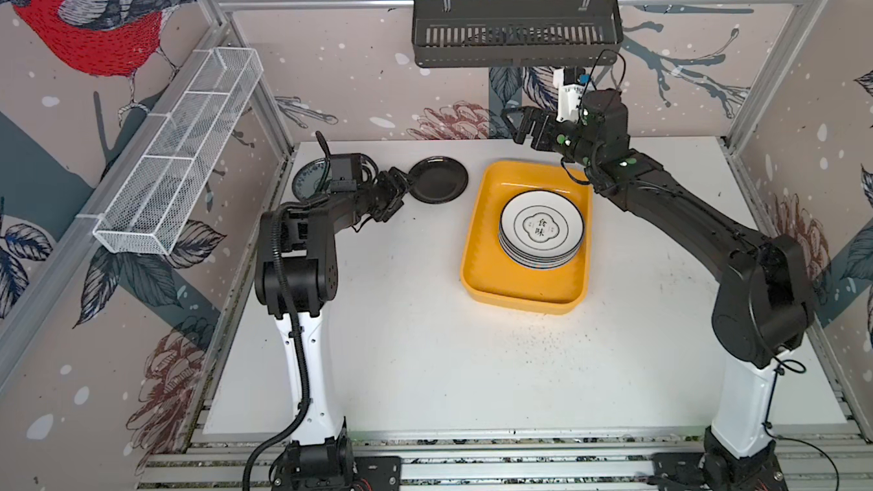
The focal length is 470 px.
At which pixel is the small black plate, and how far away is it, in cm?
(435, 179), 113.4 cm
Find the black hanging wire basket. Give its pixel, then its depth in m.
(449, 31), 0.952 m
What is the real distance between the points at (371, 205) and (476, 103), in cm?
40.2
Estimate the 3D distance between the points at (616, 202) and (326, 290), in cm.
41.8
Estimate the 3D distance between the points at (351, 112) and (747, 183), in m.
1.025
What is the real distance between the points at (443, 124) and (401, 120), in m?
0.109
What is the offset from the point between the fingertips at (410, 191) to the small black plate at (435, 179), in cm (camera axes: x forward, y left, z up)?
4.0, -5.4, 2.7
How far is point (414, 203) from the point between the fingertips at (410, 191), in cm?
2.9
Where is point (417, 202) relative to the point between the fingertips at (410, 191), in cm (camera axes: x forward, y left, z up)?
0.3, -1.6, -2.6
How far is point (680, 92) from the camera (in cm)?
116.1
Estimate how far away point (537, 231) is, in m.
1.000
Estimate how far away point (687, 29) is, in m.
1.035
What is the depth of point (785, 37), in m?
1.021
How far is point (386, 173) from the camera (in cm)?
100.4
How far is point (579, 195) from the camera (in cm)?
109.7
